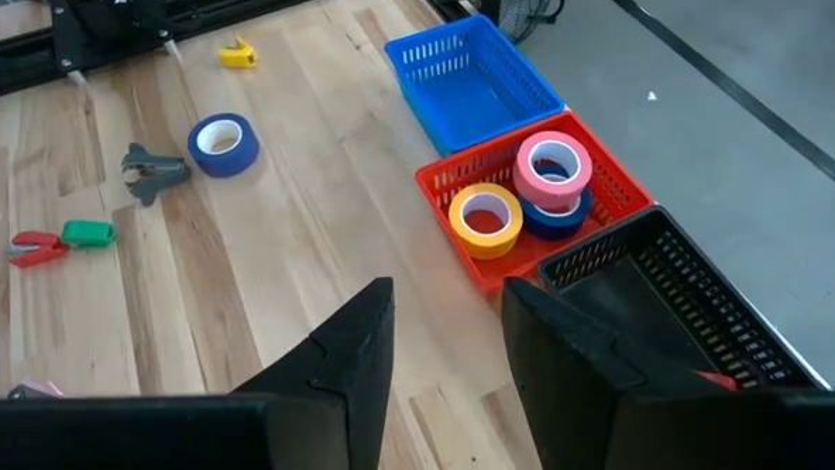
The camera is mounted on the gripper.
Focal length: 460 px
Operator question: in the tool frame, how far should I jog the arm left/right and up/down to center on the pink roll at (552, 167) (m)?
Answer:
0.113 right, 0.044 down
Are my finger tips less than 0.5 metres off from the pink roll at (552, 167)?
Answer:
yes
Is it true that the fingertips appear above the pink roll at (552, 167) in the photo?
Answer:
no
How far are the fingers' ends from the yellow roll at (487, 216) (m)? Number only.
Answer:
0.299
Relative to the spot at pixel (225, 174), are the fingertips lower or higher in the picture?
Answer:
lower
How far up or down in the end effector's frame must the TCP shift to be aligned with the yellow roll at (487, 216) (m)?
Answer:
0.086 down
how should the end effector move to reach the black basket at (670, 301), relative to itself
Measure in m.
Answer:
0.192 right, 0.130 down, 0.210 forward
